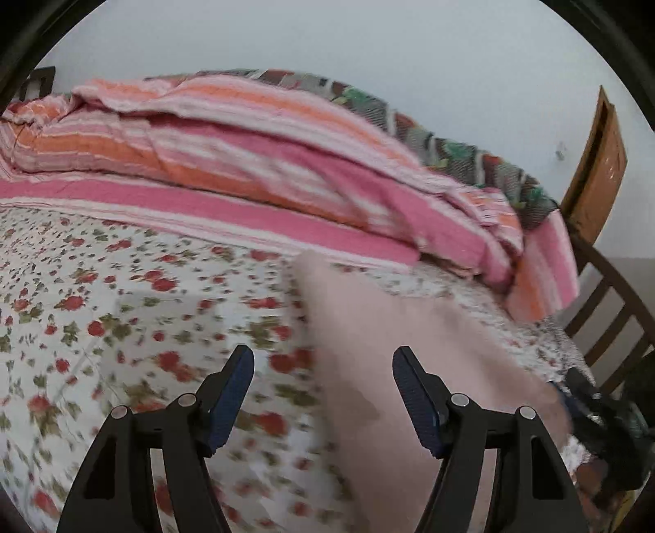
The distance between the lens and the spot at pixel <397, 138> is 18 inches.
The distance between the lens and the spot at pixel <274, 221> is 14 inches.
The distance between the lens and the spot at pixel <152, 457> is 4 inches.
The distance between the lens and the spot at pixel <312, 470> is 5 inches.
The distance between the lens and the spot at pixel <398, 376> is 4 inches.
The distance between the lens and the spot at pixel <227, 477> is 4 inches.
